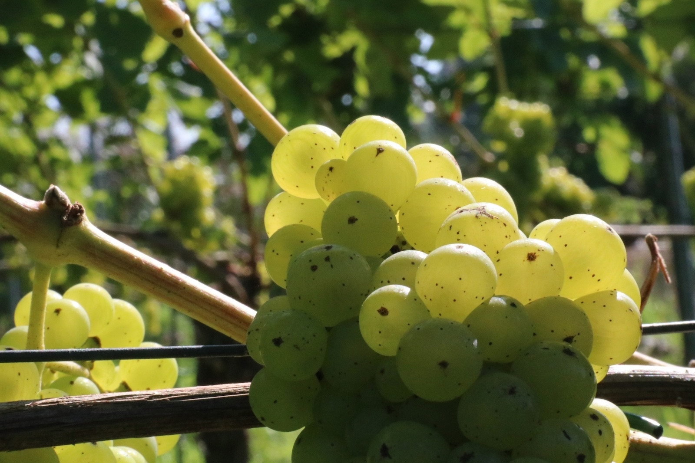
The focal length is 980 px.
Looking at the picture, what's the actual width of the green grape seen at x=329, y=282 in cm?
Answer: 1.5 centimetres
